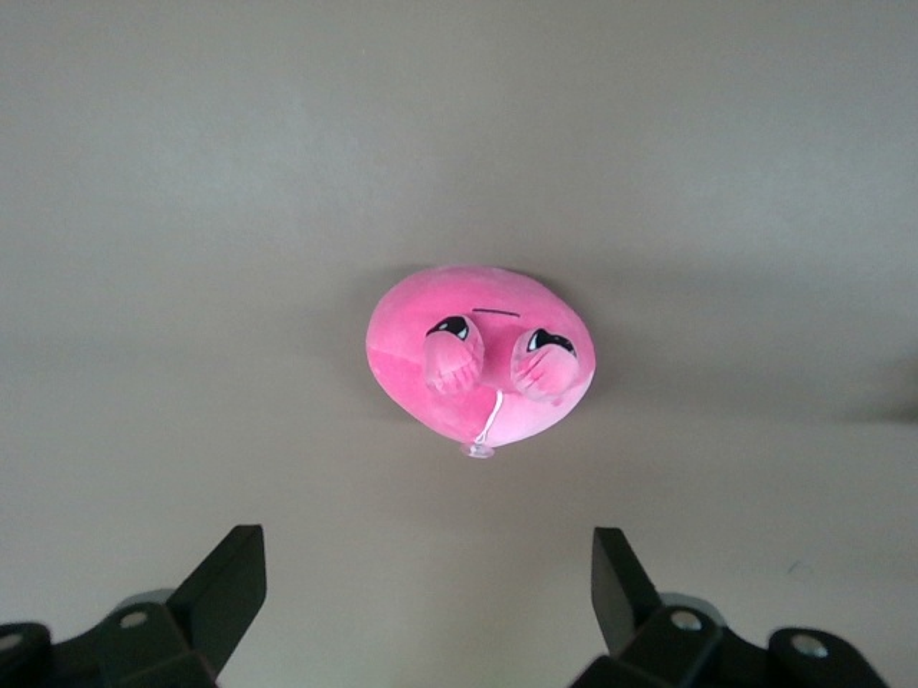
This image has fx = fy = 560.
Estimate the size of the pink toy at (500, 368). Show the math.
True size ≈ 17.0 cm
Edges: (396, 285), (562, 418)
Apparent size = √((562 − 396)² + (418 − 285)²) = 213 px
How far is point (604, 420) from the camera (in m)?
0.563
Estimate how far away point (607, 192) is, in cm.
51.0
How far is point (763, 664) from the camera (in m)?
0.099
